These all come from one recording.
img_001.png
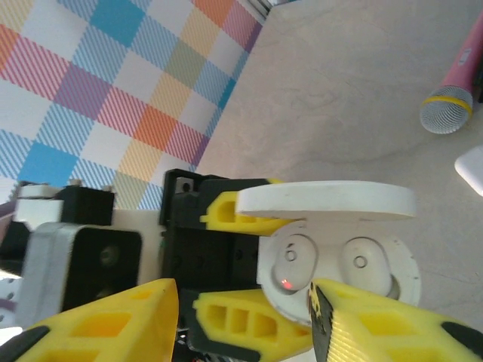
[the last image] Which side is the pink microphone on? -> right
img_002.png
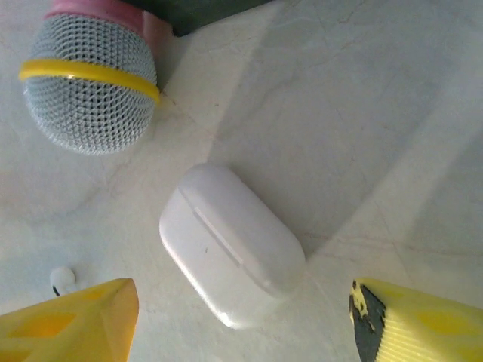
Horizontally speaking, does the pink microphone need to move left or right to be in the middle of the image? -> right
